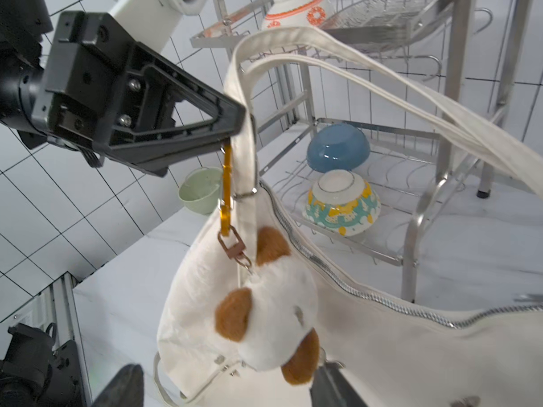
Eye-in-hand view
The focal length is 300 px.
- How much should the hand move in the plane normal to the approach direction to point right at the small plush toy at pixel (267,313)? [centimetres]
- right 2.2 cm, then down 4.0 cm
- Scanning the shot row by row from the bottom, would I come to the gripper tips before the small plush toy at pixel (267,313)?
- yes
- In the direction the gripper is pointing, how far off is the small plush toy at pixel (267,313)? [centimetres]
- approximately 6.7 cm
